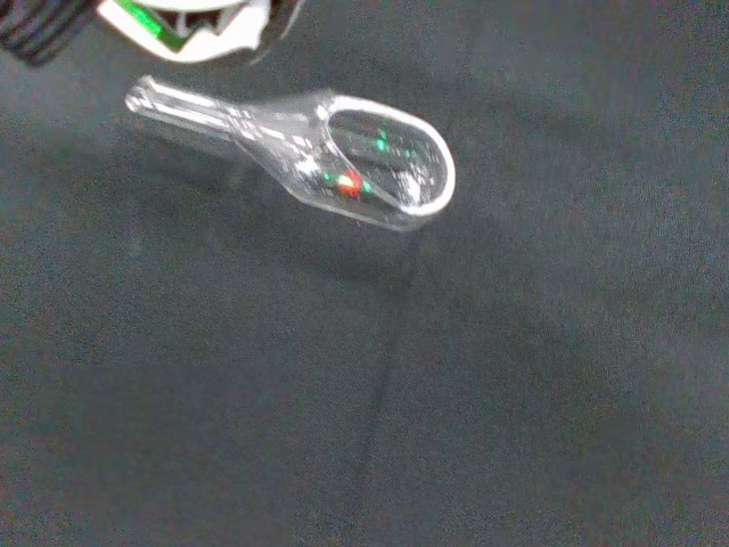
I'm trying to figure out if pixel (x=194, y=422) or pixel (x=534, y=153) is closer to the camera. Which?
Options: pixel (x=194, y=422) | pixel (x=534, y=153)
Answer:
pixel (x=194, y=422)
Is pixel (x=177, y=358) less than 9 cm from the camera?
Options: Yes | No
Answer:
No
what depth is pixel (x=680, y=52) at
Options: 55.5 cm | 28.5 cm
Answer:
28.5 cm
